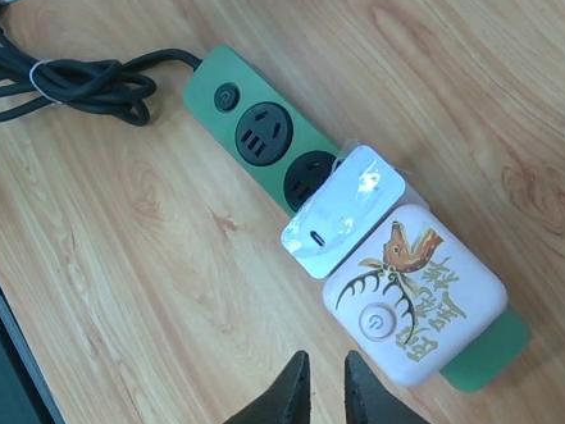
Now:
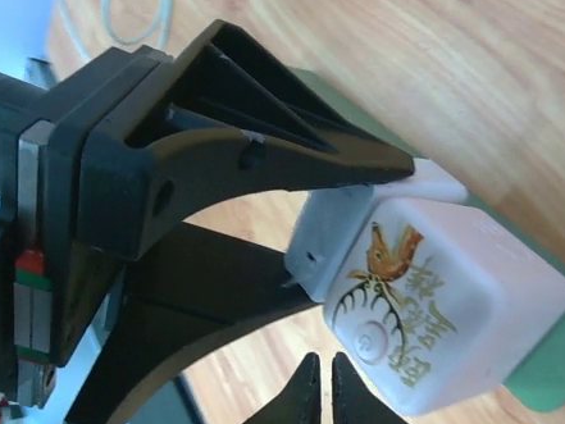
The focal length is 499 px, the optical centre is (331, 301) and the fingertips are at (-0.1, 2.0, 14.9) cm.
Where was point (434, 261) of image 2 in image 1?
[452, 261]
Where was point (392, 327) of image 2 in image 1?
[403, 311]
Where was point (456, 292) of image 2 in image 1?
[470, 287]
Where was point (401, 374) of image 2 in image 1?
[408, 351]
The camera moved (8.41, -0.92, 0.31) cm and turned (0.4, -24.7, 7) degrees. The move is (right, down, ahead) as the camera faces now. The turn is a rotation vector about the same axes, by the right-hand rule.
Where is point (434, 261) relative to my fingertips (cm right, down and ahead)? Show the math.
In image 1: (452, 261)
Lens distortion: small
Corrected for the turn = (452, 261) rotated by (-0.4, 24.7, -7) degrees = (717, 222)
Shift in x = 717 − 434 = 283 px
Pixels from centre = 717 − 331 = 386 px
Depth = (focal length × move right − pixels from centre × move ahead) / shift = (499 × 8.41 − 386 × 0.31) / 283 = (4196.59 − 119.66) / 283 = 4076.93 / 283 = 14.4 cm
Right of the camera = (x − centre x) × depth / focal length = (434 − 331) × 14.4 / 499 = 3.0 cm
Down from the camera = (y − centre y) × depth / focal length = (261 − 301) × 14.4 / 499 = -1.2 cm
Offset = (right, down, depth) − fingertips = (3.0, -1.2, 14.4) − (-0.1, 2.0, 14.9) = (3.1, -3.2, -0.5) cm
Would closing now pinch that exact spot? no
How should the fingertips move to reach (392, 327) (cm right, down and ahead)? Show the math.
In image 1: (403, 311)
Lens distortion: small
Corrected for the turn = (403, 311) rotated by (-0.4, 24.7, -7) degrees = (654, 291)
Shift in x = 654 − 392 = 262 px
Pixels from centre = 654 − 331 = 323 px
Depth = (focal length × move right − pixels from centre × move ahead) / shift = (499 × 8.41 − 323 × 0.31) / 262 = (4196.59 − 100.13) / 262 = 4096.46 / 262 = 15.6 cm
Right of the camera = (x − centre x) × depth / focal length = (392 − 331) × 15.6 / 499 = 1.9 cm
Down from the camera = (y − centre y) × depth / focal length = (327 − 301) × 15.6 / 499 = 0.8 cm
Offset = (right, down, depth) − fingertips = (1.9, 0.8, 15.6) − (-0.1, 2.0, 14.9) = (2.0, -1.2, 0.7) cm
Would closing now pinch that exact spot? maybe
